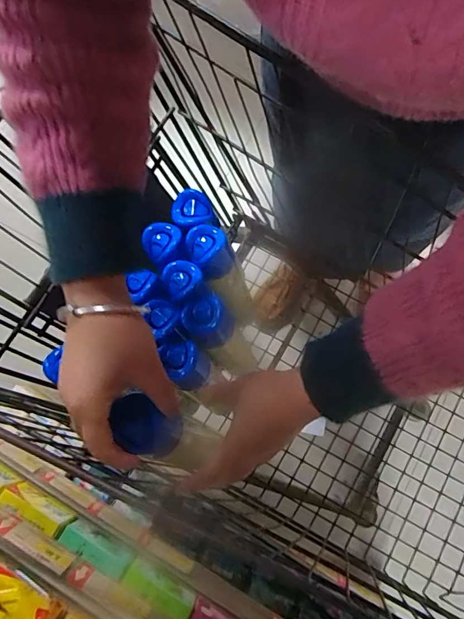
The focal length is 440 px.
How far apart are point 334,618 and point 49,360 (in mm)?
728

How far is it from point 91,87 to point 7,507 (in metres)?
0.597

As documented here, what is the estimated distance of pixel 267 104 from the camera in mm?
511

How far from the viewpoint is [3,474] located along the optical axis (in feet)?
2.198

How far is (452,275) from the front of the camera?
258 mm

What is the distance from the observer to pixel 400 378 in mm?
279

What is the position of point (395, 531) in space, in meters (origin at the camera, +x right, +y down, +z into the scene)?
(0.220, 0.299, 0.584)

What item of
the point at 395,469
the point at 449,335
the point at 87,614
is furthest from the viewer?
the point at 395,469

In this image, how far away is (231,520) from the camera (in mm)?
872

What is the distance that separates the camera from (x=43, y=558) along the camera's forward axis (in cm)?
48.7

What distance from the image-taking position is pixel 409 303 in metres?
0.277

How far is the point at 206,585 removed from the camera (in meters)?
0.668

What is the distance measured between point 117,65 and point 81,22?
3.1 centimetres

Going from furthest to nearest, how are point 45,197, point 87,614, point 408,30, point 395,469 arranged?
1. point 395,469
2. point 87,614
3. point 45,197
4. point 408,30

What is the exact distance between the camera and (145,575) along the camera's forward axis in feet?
2.018

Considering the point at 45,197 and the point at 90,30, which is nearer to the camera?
the point at 90,30

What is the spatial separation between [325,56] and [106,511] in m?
0.701

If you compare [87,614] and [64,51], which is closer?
[64,51]

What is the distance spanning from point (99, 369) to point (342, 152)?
17.30 inches

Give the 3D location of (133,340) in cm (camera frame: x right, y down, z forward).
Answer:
(-7.1, 2.3, 32.0)

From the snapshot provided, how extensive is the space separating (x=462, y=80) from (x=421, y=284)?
0.119m

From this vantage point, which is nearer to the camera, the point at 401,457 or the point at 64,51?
the point at 64,51

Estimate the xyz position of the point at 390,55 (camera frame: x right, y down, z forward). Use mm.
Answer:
(77, -124, 212)
